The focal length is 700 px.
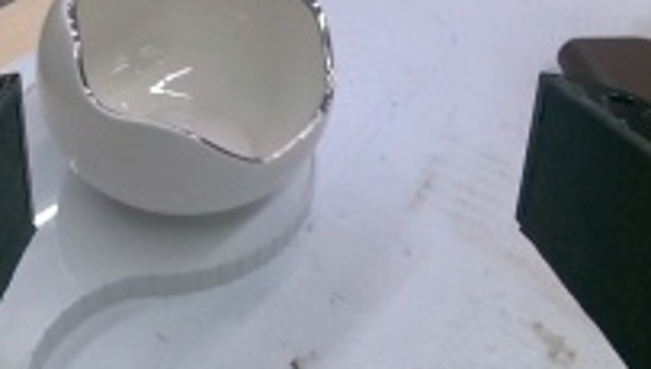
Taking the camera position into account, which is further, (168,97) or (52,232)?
(168,97)

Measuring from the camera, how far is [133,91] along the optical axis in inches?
13.18

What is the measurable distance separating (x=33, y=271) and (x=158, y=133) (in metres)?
0.09

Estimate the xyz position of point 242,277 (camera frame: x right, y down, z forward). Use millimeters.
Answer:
(-39, 42, 323)

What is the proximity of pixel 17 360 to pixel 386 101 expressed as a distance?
0.856ft

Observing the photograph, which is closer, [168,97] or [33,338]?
[33,338]

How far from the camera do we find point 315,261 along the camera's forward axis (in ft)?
1.11

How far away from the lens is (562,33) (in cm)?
52.8

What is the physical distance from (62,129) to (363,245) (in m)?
0.16

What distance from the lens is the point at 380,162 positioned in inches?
15.53

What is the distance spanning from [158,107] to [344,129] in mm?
115

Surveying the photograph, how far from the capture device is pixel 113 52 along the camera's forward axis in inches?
12.72

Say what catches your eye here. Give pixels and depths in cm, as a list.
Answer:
- bowl (194, 88): 35.1 cm

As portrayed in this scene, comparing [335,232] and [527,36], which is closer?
[335,232]

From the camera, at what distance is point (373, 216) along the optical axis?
366 millimetres

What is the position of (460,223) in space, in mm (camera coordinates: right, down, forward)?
(66, 18, 374)

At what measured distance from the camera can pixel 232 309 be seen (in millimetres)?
310

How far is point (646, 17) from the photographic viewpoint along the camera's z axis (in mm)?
564
